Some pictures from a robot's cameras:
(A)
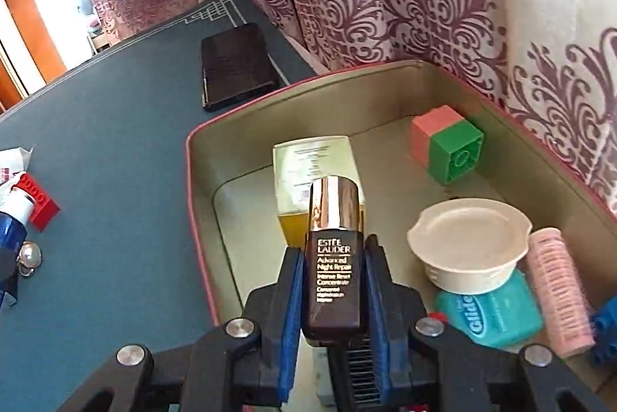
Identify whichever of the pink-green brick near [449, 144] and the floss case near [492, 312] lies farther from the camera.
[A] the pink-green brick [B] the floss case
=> [A] the pink-green brick
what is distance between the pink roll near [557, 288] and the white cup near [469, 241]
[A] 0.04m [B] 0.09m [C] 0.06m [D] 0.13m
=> [C] 0.06m
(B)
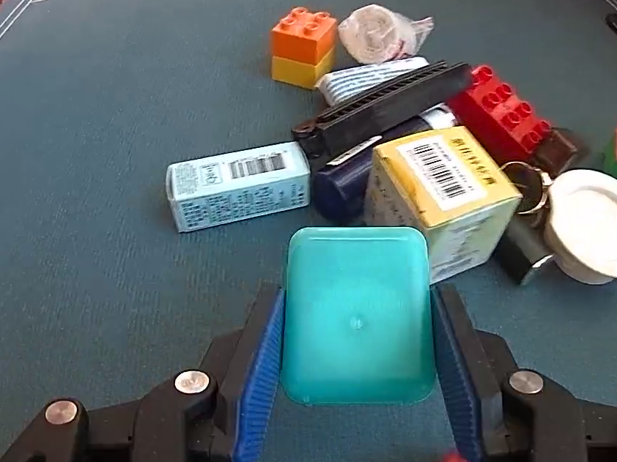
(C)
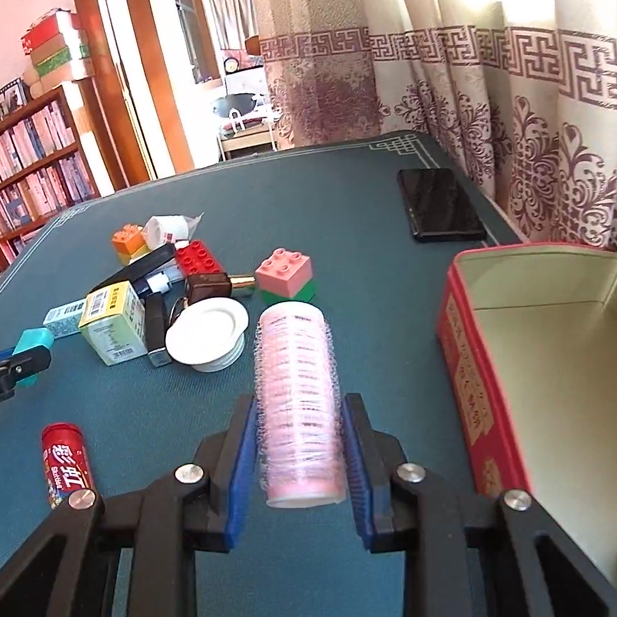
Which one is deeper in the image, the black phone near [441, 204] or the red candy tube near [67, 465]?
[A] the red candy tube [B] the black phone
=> [B] the black phone
